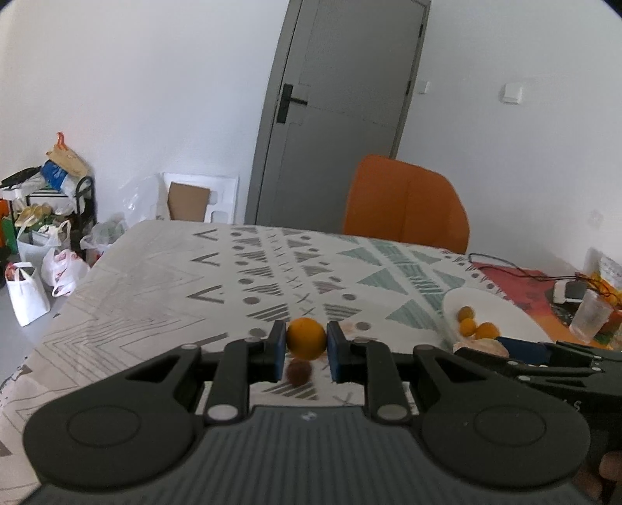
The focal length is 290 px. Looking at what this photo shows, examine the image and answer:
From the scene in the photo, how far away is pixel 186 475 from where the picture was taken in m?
0.04

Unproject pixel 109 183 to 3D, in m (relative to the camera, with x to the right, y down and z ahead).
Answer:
(-1.191, -0.455, 1.384)

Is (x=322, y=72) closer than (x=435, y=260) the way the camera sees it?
No

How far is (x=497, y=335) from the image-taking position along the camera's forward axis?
30.6 cm

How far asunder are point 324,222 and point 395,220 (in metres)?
1.00

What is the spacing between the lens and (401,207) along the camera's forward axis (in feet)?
2.82

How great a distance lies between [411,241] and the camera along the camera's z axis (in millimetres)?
885

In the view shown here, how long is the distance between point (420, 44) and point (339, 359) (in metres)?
2.03

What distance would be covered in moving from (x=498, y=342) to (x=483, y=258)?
2.131 feet

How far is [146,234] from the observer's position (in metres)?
0.41

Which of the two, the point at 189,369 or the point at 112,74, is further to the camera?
the point at 112,74

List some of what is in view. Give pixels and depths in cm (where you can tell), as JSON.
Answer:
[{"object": "small brown fruit", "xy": [298, 373], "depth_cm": 23.2}, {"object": "black cable", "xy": [524, 269]}, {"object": "rack", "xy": [46, 217]}, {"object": "glass", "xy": [591, 317]}]

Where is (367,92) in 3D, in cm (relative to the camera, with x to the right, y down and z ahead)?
(34.8, -100.1, 150.2)

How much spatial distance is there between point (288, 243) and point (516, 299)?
500 millimetres

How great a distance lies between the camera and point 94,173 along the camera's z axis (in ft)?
4.35

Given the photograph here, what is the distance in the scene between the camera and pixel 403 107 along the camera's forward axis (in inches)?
62.38

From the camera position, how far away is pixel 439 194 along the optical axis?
0.87m

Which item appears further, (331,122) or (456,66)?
(331,122)
